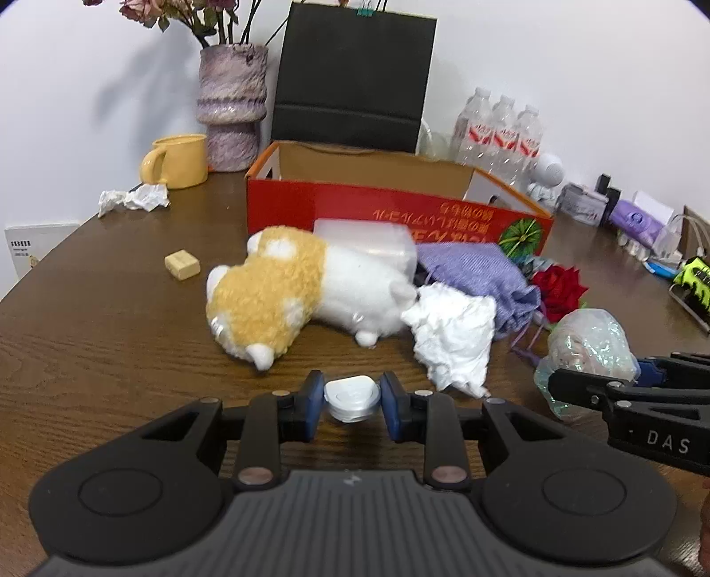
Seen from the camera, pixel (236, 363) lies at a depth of 19 cm.
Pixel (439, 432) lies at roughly 8 cm from the camera.
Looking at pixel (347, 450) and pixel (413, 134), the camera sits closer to pixel (347, 450).
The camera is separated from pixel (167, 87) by 52 cm.
